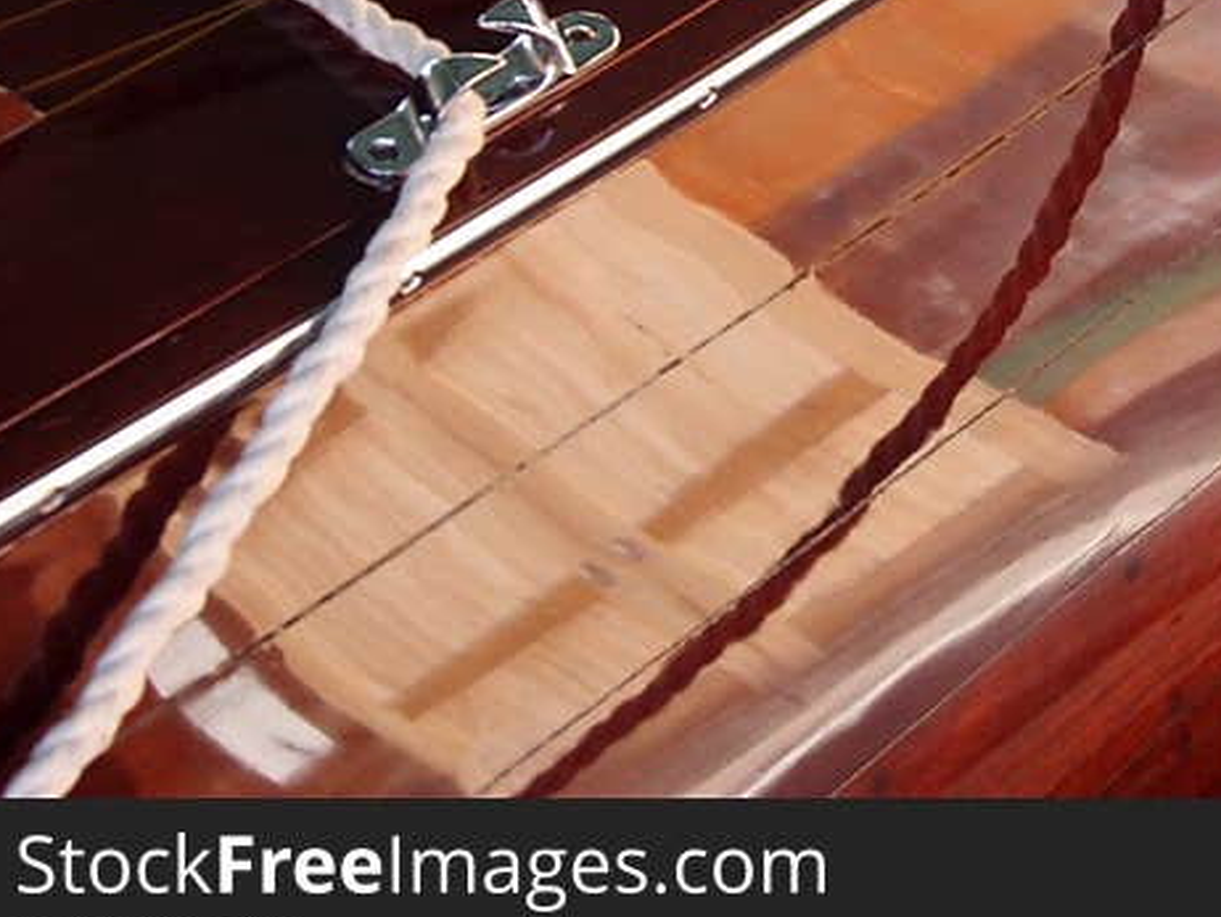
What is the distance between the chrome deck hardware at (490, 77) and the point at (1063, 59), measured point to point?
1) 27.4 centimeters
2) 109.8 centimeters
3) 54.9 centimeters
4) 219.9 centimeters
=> 1) 27.4 centimeters
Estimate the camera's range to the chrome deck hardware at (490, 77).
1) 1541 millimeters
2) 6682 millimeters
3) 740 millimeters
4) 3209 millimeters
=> 1) 1541 millimeters
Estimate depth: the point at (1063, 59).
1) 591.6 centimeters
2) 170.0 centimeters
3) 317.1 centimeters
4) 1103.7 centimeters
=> 2) 170.0 centimeters
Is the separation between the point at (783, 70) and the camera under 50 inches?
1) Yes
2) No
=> 2) No
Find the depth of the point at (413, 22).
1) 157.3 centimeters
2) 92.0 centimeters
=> 1) 157.3 centimeters
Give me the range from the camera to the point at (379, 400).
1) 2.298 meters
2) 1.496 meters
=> 2) 1.496 meters
